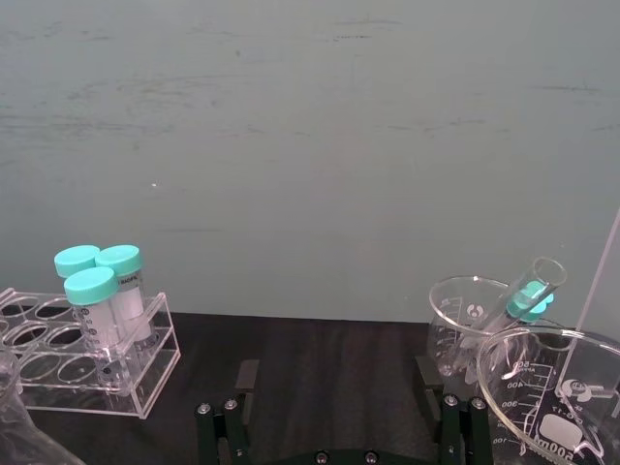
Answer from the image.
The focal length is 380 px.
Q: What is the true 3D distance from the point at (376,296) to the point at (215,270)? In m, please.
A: approx. 0.316 m
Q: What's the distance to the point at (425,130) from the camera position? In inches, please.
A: approx. 23.6 in
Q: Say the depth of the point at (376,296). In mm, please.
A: approx. 739 mm
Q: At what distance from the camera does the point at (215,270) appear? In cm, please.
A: approx. 74.2 cm
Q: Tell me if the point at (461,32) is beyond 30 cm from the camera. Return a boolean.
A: true
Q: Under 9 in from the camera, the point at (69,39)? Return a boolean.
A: false
